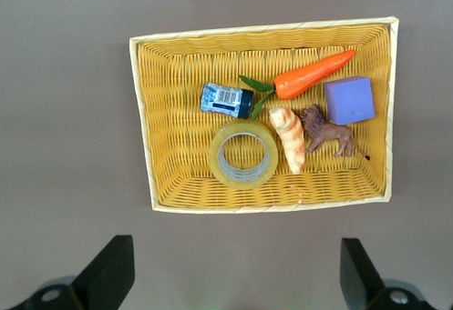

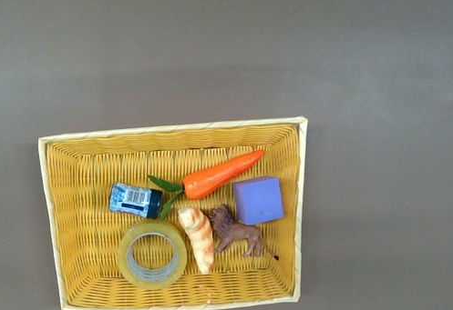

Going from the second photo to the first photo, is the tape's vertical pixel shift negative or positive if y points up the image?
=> positive
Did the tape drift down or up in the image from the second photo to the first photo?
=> up
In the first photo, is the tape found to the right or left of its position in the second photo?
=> right
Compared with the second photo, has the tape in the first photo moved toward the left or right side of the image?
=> right
